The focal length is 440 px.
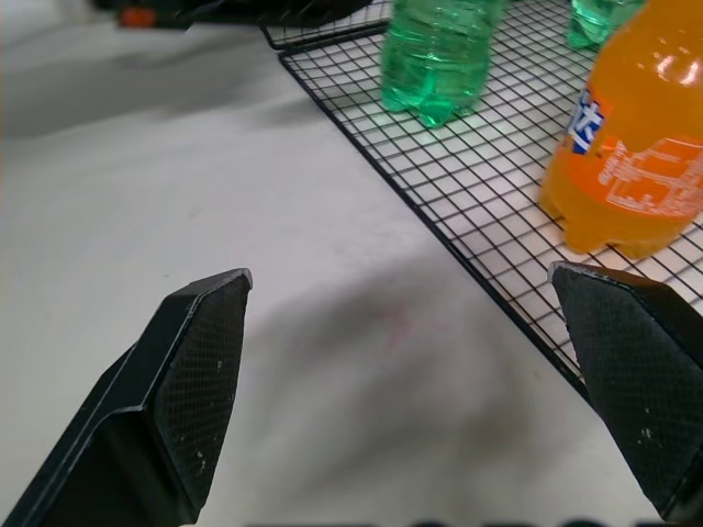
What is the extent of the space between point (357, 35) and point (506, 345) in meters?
0.25

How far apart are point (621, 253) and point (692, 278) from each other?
0.095ft

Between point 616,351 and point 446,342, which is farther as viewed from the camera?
point 446,342

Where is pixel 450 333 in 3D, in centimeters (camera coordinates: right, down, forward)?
(4.0, 2.7, 16.6)

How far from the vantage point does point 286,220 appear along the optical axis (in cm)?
19.9

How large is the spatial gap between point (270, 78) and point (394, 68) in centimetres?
8.2

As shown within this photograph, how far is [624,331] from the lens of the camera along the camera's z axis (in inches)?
3.02

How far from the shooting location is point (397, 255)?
18.9 centimetres

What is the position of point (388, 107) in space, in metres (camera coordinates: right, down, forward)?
(0.026, -0.095, 0.262)

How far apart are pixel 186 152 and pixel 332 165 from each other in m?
0.08

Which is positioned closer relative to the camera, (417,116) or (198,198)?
(198,198)

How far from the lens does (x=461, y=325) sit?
0.554 feet

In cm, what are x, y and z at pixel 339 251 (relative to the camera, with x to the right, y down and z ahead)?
(-0.3, -0.5, 18.9)

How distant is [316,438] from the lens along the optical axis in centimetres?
13.9

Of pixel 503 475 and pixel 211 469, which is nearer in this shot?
pixel 211 469

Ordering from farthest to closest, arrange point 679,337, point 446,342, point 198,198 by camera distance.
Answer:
point 198,198
point 446,342
point 679,337

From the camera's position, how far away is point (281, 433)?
0.14 meters

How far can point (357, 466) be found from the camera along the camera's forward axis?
0.442 ft

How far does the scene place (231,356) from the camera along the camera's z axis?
8.9 cm

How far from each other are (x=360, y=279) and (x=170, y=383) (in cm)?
12.1

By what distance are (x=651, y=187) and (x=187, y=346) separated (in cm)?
17.2

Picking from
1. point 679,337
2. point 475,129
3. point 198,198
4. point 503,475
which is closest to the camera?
point 679,337

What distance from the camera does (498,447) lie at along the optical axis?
0.456 feet
